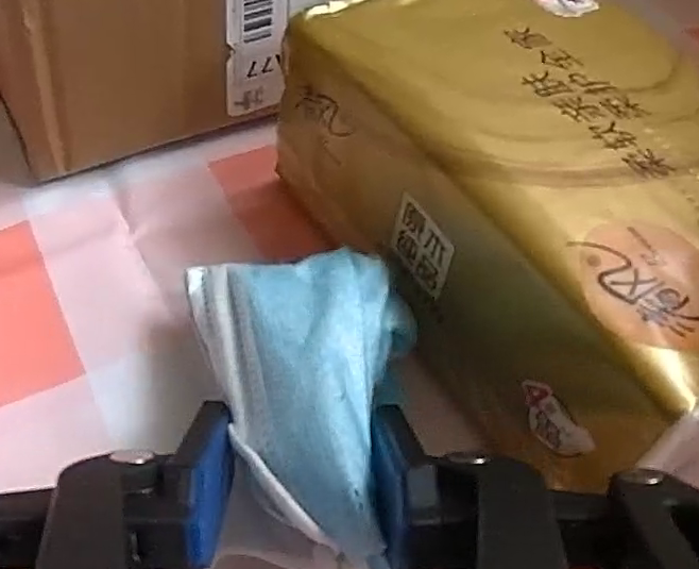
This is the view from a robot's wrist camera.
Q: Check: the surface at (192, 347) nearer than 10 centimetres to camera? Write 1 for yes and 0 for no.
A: 0
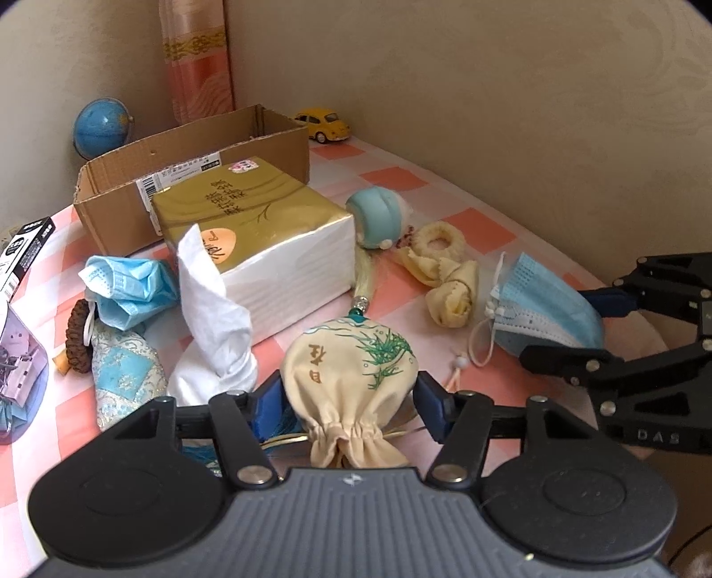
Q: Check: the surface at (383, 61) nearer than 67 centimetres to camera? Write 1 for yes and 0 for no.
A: 1
